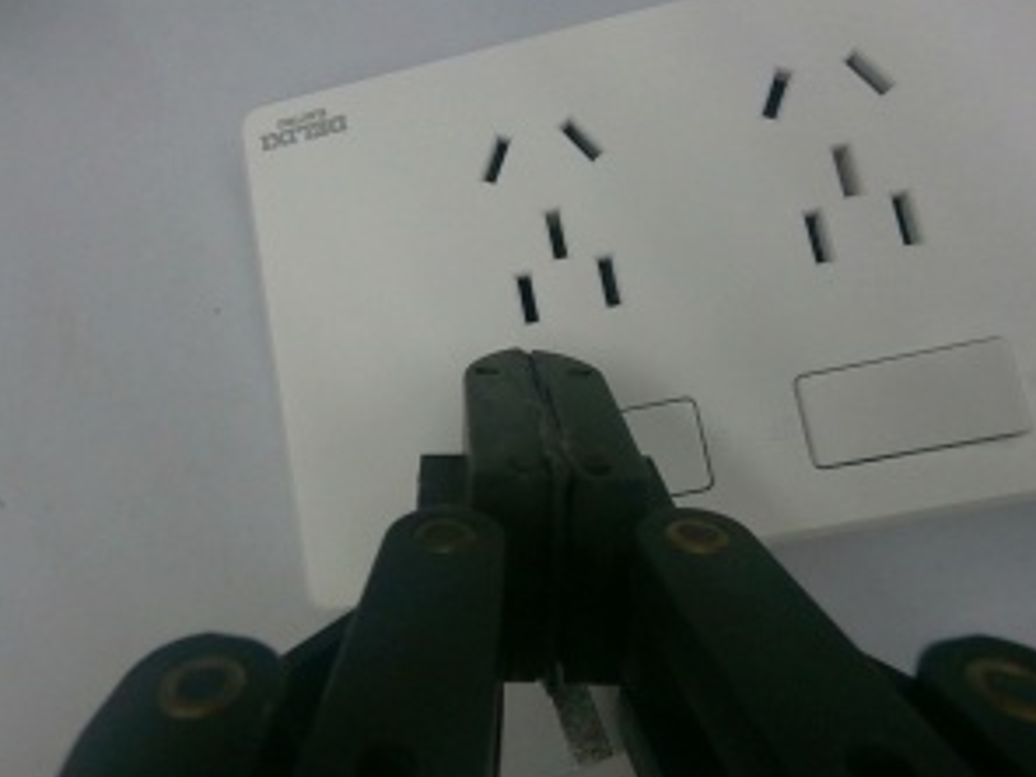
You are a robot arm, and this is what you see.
In the real world, how wide is the rectangular switch near (922, 400)? No need to be exact.

Approx. 14 mm.

What length does the rectangular switch near (922, 400) have? No need to be exact.

Approx. 29 mm.

How far away does the rectangular switch near (922, 400) sit from the point where this was shot? No need to be exact.

Approx. 107 mm.

